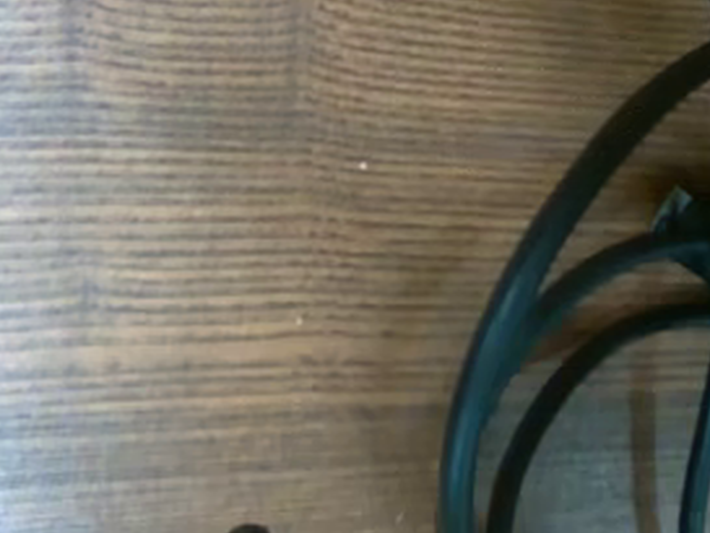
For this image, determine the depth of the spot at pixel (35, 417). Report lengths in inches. Roughly 7 inches.
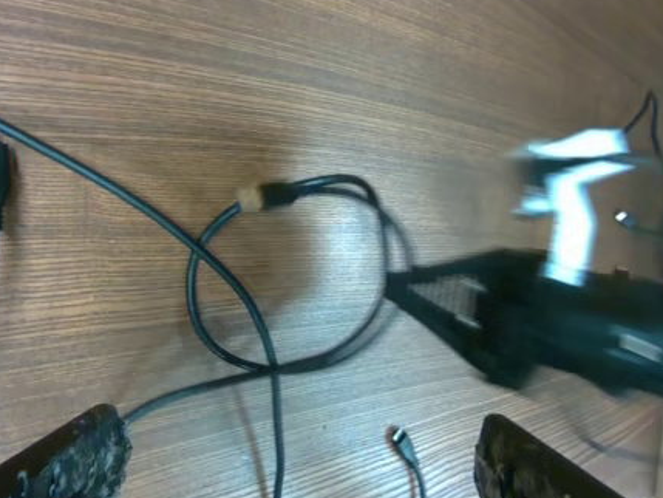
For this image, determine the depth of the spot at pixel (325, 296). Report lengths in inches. Roughly 15 inches.
